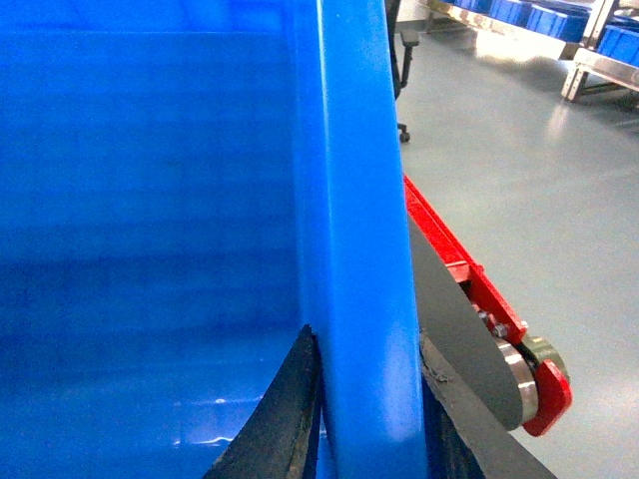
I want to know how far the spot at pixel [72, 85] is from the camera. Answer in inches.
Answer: ~9.6 inches.
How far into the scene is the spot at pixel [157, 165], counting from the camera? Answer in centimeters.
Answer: ~23.7 centimeters.
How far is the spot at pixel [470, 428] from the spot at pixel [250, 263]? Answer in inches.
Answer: ~7.0 inches.
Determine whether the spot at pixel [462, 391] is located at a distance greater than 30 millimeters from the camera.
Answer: Yes.
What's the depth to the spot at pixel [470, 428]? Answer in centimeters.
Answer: ~6.7 centimeters.
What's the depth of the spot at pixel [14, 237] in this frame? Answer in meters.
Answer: ~0.225 meters.
